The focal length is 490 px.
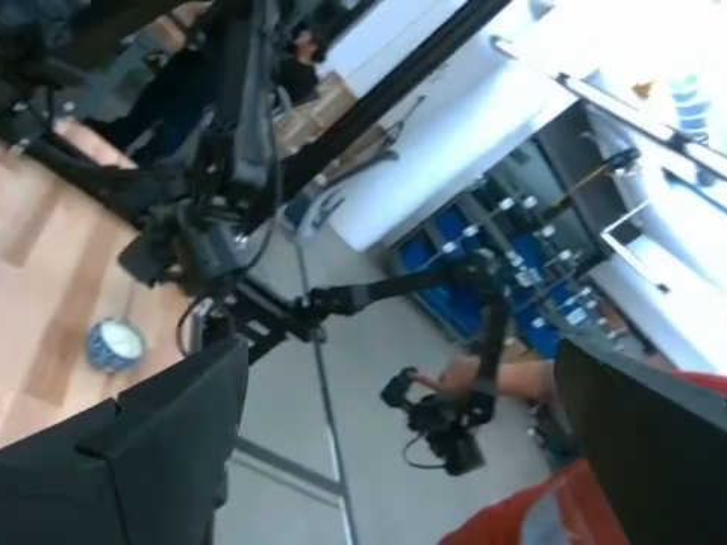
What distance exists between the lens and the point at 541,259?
13.814ft

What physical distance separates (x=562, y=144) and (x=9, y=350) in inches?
158.40

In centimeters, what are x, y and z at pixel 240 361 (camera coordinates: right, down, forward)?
(-2.6, 1.8, 10.2)

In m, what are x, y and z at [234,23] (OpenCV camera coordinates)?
(-0.143, -0.275, 0.541)

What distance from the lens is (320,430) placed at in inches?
91.17

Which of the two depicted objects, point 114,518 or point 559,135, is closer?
point 114,518

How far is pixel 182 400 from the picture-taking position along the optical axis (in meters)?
0.076

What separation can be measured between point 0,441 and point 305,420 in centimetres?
194.1

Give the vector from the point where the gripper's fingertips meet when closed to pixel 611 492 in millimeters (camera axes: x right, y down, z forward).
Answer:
(36, 20, -21)

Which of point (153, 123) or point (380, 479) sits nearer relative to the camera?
point (153, 123)

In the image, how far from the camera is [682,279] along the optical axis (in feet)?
13.332

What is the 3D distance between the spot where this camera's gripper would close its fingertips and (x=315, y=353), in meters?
2.700

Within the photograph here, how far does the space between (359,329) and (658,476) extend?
3472mm

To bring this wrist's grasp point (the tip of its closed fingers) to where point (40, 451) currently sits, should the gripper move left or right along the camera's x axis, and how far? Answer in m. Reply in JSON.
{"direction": "left", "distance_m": 0.049}

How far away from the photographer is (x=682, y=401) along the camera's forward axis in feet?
0.241

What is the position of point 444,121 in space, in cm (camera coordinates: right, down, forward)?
(57.0, -106.1, 346.6)

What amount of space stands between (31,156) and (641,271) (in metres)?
4.474

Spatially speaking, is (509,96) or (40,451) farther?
(509,96)

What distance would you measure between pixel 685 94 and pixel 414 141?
1634 millimetres

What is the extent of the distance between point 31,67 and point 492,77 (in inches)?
127.27

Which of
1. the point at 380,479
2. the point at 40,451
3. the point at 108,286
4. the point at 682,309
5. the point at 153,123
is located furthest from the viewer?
the point at 682,309

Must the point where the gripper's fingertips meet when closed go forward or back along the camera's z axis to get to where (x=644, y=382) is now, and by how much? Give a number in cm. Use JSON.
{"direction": "back", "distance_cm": 2.8}

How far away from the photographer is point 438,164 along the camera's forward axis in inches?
141.09

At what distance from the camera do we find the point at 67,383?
48.5cm

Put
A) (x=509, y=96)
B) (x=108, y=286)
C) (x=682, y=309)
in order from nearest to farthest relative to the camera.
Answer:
(x=108, y=286) < (x=509, y=96) < (x=682, y=309)

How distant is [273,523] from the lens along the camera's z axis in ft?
5.587

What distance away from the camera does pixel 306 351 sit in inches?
105.97
